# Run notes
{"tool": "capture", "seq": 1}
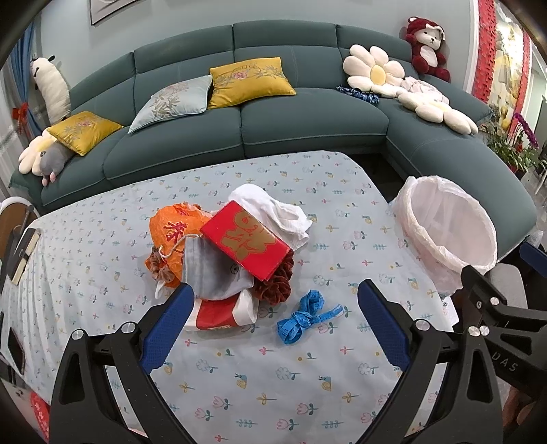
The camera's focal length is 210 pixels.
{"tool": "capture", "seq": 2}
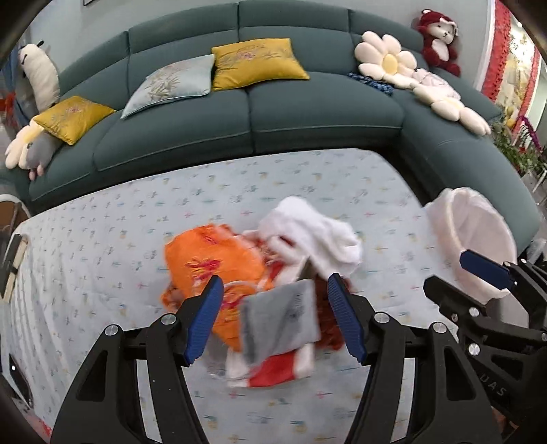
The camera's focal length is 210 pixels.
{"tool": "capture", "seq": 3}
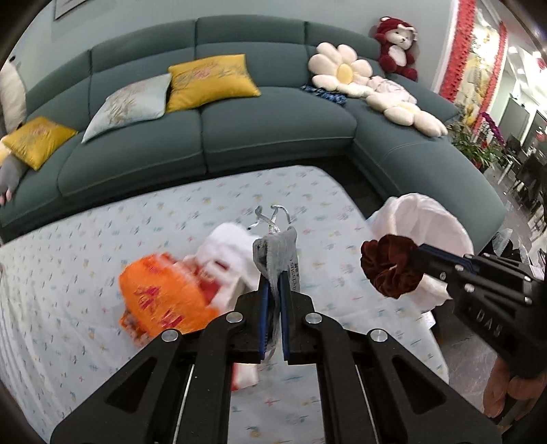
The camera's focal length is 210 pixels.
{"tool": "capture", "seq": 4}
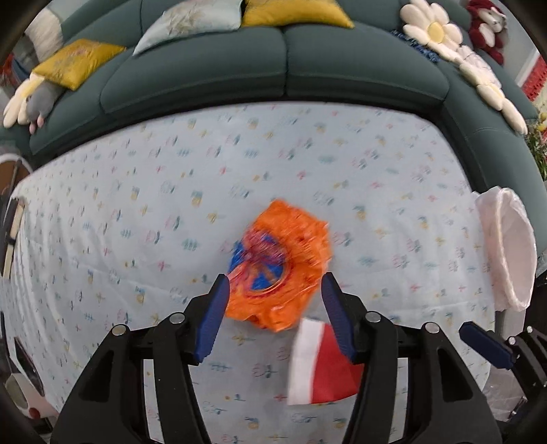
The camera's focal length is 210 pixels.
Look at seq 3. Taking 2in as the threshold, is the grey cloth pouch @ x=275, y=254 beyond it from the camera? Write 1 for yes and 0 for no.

1

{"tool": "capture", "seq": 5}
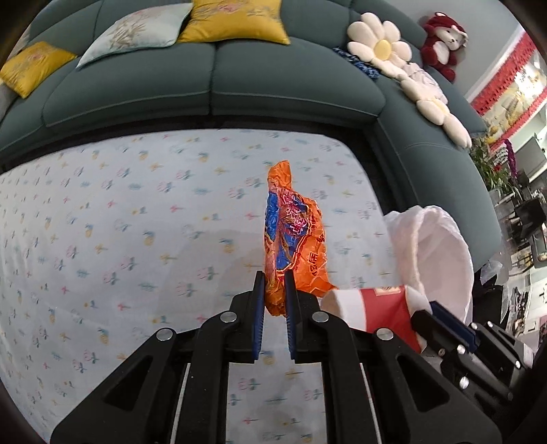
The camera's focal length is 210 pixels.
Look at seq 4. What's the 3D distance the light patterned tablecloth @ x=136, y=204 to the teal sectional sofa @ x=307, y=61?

24.9in

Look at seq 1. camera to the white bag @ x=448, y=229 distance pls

I'd estimate 15.8in.

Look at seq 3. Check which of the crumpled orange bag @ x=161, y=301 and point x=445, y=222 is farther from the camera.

Point x=445, y=222 is more distant.

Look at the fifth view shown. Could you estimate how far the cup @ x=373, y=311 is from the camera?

About 4.8in from the camera.

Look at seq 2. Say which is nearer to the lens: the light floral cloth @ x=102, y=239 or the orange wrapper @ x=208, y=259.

The orange wrapper, by the look of it.

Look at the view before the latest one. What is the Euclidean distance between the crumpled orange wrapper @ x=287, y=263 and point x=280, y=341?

About 3.2in.

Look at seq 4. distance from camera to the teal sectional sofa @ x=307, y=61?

Roughly 20.4in from the viewpoint.

